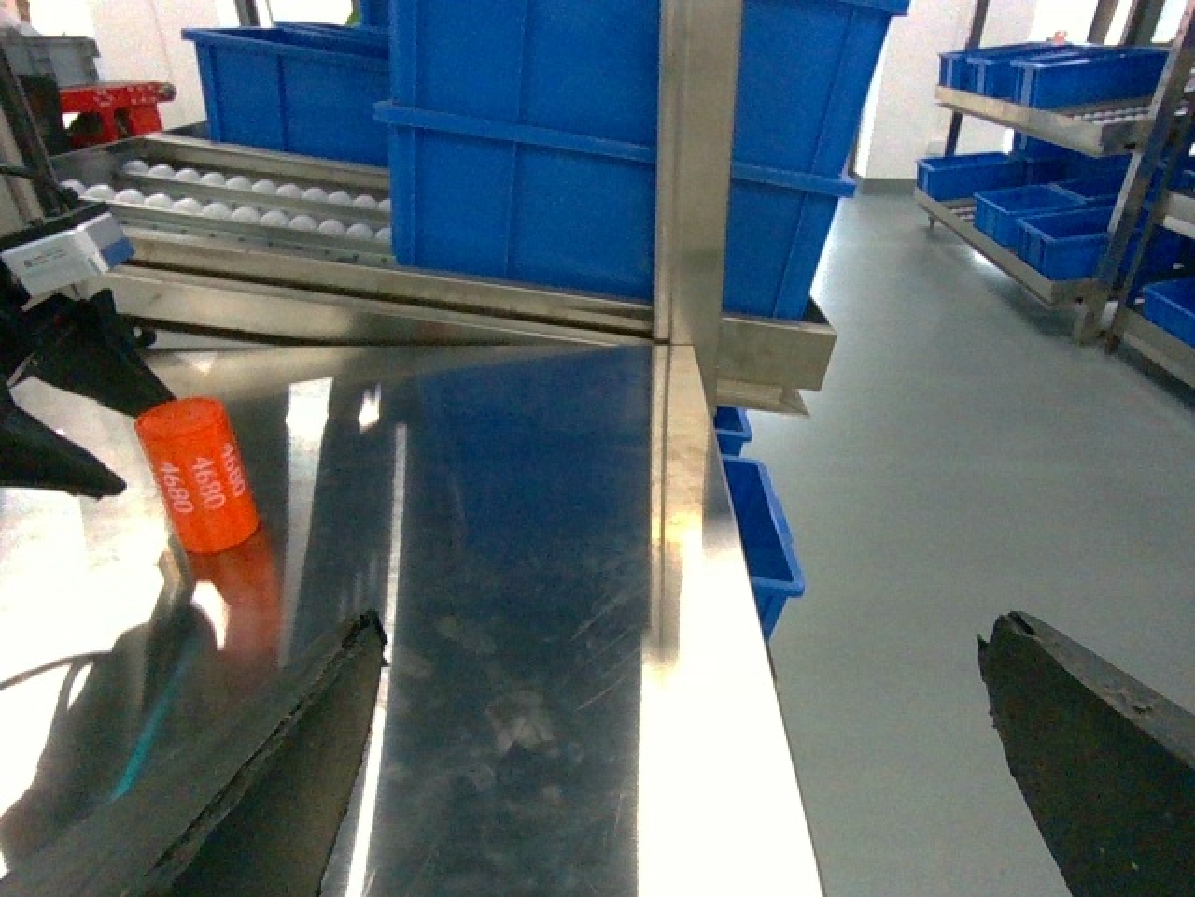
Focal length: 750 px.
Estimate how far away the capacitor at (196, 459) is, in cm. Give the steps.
Real span ≈ 9.2 cm
Edge pixels: (173, 401), (231, 547)
Apparent span = √((231 - 173)² + (547 - 401)²) = 157 px
Distance from the camera = focal length · real span / apparent span = 750 · 9.2 / 157 = 43.9 cm
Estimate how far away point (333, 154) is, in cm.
117.9
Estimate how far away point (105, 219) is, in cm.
39.9
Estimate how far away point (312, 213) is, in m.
1.031
